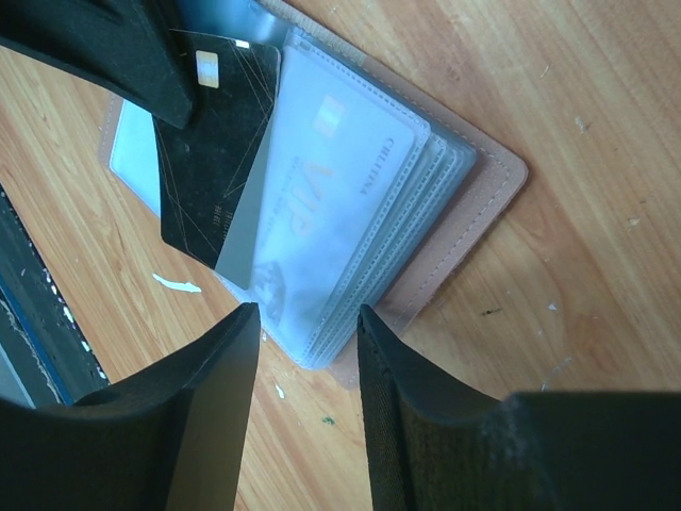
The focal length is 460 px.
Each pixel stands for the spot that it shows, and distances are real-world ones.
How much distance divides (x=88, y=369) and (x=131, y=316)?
0.079 metres

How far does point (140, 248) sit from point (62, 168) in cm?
6.9

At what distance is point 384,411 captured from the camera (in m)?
0.083

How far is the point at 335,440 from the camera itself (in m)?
0.192

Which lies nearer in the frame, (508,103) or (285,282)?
(508,103)

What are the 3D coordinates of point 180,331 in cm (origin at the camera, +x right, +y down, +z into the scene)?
(-8.0, 3.8, 22.6)

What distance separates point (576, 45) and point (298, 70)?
0.238ft

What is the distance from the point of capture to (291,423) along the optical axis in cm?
20.3

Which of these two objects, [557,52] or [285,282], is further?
[285,282]

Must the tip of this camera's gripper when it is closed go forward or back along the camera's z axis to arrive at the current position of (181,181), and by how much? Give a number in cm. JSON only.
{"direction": "forward", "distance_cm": 2.3}

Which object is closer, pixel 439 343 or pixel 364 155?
pixel 364 155

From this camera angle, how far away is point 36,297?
299 millimetres

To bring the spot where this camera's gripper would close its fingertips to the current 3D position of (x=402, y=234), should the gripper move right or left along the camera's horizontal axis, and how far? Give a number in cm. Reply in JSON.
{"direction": "right", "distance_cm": 2.9}

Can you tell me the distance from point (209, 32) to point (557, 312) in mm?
138

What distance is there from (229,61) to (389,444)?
4.90 inches

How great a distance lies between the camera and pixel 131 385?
0.080 metres

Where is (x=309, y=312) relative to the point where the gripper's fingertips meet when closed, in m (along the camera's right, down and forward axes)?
(0.001, 0.000, 0.004)

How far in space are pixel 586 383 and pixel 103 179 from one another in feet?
0.728

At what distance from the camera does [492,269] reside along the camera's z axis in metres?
0.137

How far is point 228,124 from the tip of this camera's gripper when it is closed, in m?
0.068

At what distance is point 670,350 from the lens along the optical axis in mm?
120

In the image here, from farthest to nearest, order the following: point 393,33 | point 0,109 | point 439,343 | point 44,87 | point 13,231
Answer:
point 13,231 > point 0,109 > point 44,87 > point 439,343 > point 393,33

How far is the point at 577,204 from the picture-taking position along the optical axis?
121mm

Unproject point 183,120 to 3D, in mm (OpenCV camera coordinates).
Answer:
(-55, -47, 156)

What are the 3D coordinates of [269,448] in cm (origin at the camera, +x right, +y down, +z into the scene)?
(-3.4, 9.2, 21.6)

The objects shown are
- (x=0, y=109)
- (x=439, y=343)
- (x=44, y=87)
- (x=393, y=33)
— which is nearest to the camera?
(x=393, y=33)

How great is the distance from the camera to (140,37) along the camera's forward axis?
14.0 centimetres
